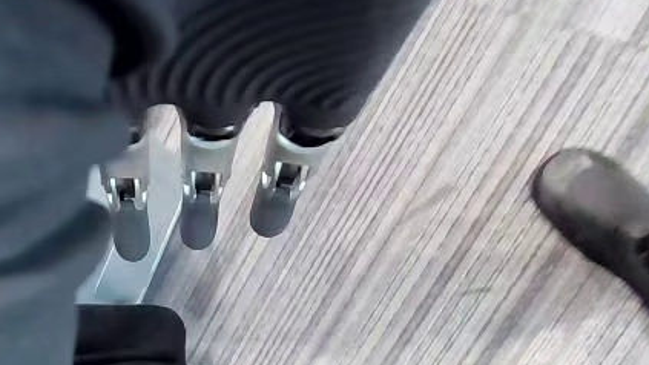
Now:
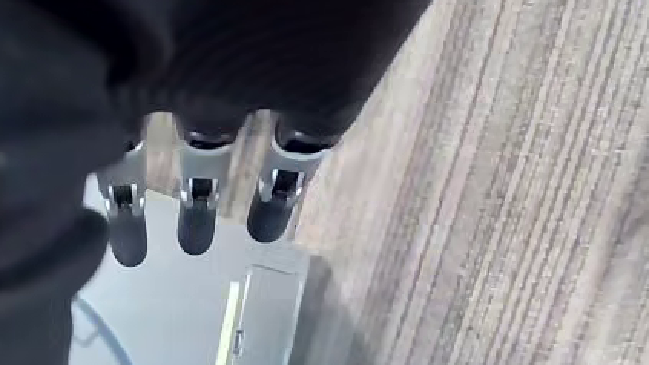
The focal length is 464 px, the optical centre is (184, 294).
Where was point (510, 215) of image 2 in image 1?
[340, 186]
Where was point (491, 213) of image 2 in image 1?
[329, 180]
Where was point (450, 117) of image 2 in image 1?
hidden
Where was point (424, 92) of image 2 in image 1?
hidden
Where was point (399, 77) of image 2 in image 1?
hidden
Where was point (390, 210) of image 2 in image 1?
[259, 159]
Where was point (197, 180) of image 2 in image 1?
on the gripper
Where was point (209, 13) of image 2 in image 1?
on the gripper
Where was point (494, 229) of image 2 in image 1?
[328, 192]
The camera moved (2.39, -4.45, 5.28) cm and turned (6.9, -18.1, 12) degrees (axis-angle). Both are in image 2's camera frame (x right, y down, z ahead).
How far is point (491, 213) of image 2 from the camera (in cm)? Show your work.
Match in image 1: (329, 180)
Lens distortion: small
Corrected for the turn = (329, 180) rotated by (-6.9, 18.1, -12) degrees = (479, 177)
Shift in y = 177 - 213 = -36 px
Pixels from centre = 177 - 294 = -117 px
Depth = (focal length * move down - pixels from centre * move ahead) / shift = (464 * (-4.45) - (-117) * 5.28) / (-36) = (-2064.8 - (-617.76)) / (-36) = -1447.04 / (-36) = 40.2 cm
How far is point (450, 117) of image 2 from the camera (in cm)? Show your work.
Match in image 1: hidden, so can't triangulate
Estimated depth: about 42.2 cm
